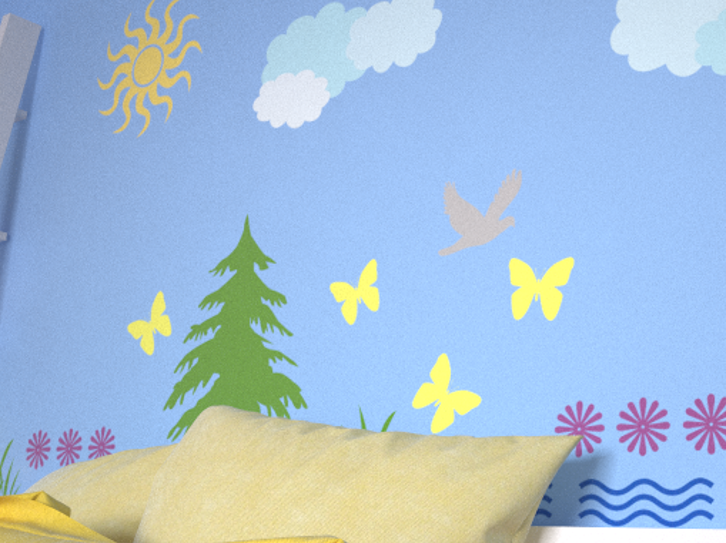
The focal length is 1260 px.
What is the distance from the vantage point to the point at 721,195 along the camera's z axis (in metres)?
1.61

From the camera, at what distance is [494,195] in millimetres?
1859

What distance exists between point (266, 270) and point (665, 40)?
0.79 meters

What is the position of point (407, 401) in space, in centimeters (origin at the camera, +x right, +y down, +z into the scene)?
(7, 19, 189)

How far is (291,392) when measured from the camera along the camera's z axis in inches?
80.9

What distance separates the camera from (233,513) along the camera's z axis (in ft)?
5.09

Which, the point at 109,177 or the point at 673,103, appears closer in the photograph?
the point at 673,103

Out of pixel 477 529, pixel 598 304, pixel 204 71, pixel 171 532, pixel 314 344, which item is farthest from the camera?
pixel 204 71

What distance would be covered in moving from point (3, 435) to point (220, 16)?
0.93 meters

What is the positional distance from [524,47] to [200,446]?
0.75 m

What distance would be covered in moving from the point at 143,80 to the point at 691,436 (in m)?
1.39

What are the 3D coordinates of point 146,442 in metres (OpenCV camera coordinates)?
(-0.38, 0.30, 2.27)

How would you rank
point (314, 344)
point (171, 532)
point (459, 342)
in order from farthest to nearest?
point (314, 344) → point (459, 342) → point (171, 532)

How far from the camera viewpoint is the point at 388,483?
4.98 feet

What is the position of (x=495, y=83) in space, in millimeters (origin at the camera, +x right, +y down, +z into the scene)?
(201, -285, 1902)

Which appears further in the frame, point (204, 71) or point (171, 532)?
point (204, 71)

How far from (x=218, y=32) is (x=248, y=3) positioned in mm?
85

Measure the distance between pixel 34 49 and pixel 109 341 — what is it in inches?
29.1

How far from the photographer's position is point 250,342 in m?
2.14

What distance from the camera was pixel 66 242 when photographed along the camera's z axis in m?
2.56

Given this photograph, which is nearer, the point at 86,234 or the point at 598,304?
the point at 598,304

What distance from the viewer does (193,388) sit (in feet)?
7.27

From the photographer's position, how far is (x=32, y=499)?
160cm
